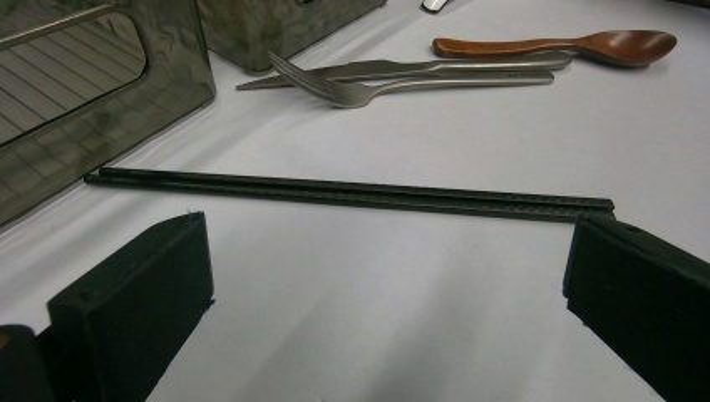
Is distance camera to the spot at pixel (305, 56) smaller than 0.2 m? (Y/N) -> N.
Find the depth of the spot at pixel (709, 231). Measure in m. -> 0.180
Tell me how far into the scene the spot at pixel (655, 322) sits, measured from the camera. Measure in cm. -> 6.3
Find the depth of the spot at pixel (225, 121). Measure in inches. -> 7.6
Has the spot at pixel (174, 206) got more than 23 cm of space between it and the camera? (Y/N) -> N.
